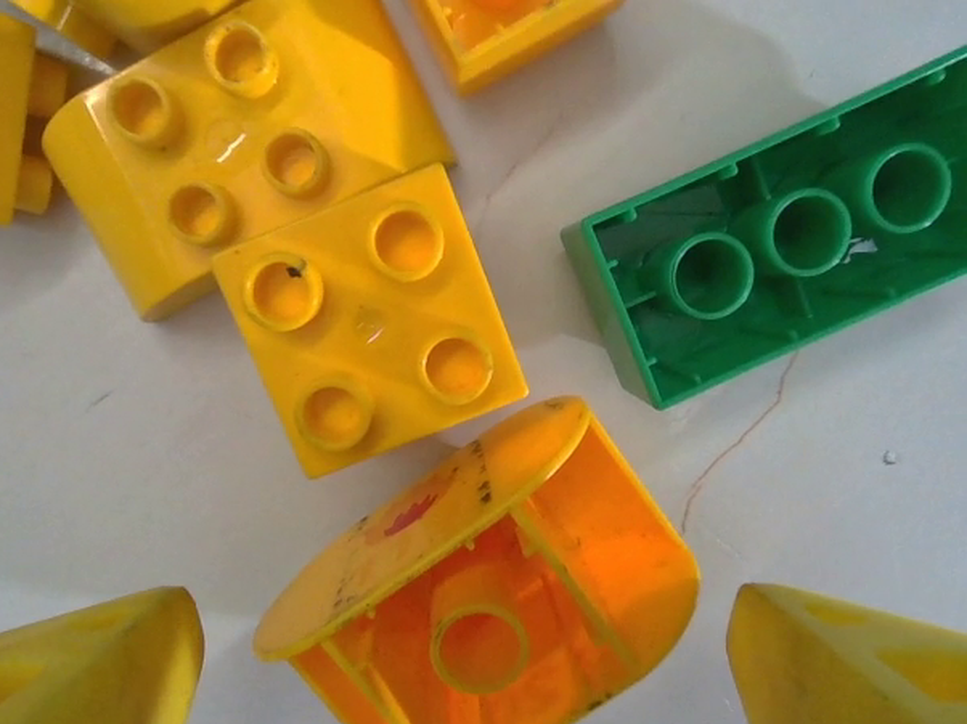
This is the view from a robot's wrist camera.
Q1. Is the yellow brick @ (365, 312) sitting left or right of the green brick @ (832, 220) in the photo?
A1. left

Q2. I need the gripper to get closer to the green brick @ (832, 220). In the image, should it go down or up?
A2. up

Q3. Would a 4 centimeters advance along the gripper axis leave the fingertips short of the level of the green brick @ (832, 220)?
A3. no

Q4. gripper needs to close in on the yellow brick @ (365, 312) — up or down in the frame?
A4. up

